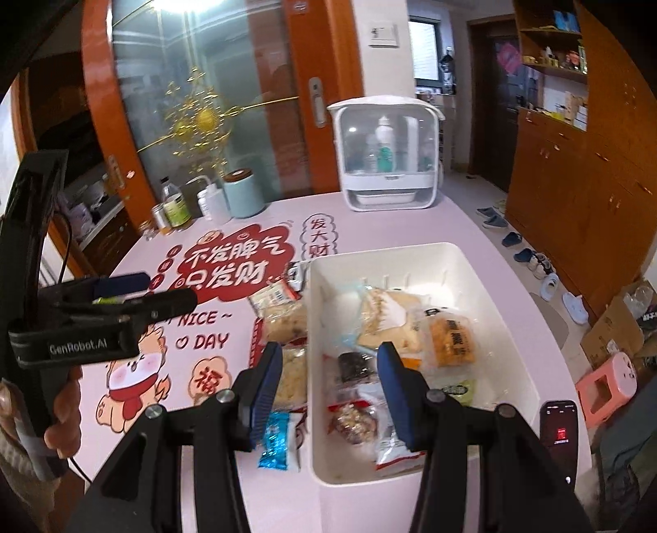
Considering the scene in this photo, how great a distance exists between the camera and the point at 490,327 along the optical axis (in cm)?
28.4

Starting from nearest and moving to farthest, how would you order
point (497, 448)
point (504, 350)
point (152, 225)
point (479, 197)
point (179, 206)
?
point (497, 448)
point (504, 350)
point (179, 206)
point (152, 225)
point (479, 197)

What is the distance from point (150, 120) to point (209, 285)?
2.167 feet

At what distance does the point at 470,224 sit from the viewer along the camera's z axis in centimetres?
57.2

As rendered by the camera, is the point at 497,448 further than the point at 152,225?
No

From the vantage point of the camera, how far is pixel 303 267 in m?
0.502

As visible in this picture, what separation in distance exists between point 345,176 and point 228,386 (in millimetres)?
526

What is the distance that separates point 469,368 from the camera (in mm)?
276

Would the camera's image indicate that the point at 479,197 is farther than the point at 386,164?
Yes

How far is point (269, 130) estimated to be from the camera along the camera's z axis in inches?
26.36

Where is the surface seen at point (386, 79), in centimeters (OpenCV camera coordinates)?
(16.5, -58.8, 53.4)

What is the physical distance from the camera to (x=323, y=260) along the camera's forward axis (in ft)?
1.279

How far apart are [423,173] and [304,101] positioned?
40.4 centimetres

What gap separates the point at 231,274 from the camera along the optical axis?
1.756ft

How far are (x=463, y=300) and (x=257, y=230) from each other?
0.534m

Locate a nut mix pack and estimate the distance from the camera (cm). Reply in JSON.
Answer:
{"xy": [354, 422], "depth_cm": 25.4}

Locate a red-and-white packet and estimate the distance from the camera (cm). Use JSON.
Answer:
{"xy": [393, 451], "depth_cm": 20.5}

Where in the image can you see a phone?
(560,434)

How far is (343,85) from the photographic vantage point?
1.791ft

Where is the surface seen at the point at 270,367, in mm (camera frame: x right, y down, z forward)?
(-25, 36, 100)

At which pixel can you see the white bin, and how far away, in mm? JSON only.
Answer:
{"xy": [472, 296], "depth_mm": 333}

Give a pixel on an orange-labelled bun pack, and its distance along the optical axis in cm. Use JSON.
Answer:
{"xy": [452, 340], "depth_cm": 29.2}
